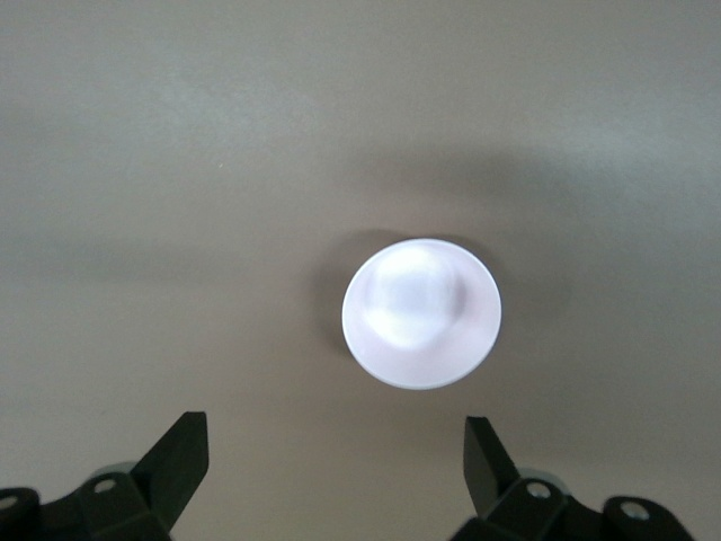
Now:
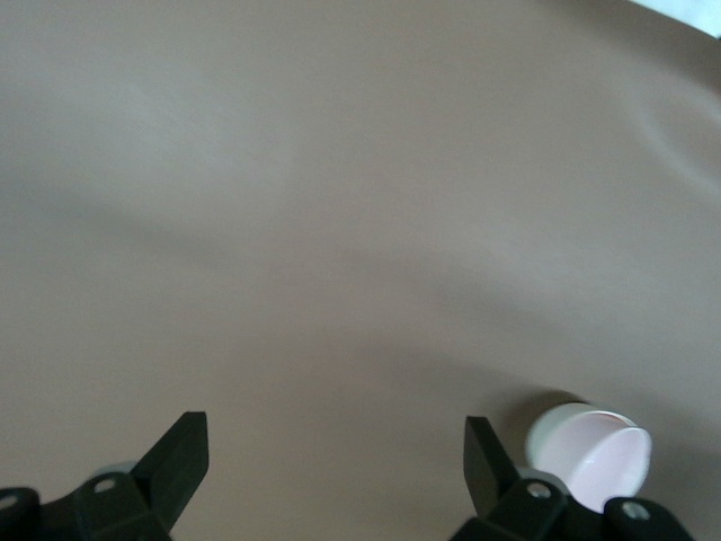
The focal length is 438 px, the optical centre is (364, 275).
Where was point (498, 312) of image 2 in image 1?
out of view
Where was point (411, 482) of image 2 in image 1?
[699, 462]
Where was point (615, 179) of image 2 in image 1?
out of view
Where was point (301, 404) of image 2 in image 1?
[559, 406]
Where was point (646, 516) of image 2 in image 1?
on the gripper
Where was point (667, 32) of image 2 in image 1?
out of view
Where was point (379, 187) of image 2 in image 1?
[620, 131]
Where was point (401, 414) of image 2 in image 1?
[678, 391]
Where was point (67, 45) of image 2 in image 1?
[204, 64]
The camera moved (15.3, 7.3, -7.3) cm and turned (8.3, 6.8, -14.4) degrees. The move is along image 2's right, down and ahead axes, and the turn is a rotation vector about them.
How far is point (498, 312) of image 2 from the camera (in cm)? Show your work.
Match in image 1: out of view, so can't triangulate
Estimated depth ~ 45.6 cm
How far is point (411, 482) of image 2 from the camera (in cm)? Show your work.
Match in image 1: (699, 462)
Lens distortion: small
With the camera's turn undone = (699, 462) rotated by (-8.3, -6.8, 14.4) degrees = (584, 599)
Shift in x = 584 - 411 = 173 px
Pixels from centre = 584 - 364 = 220 px
Depth = (focal length * move right - pixels from centre * move ahead) / shift = (438 * 15.3 - 220 * (-7.3)) / 173 = (6701.4 - (-1606)) / 173 = 8307.4 / 173 = 48.0 cm
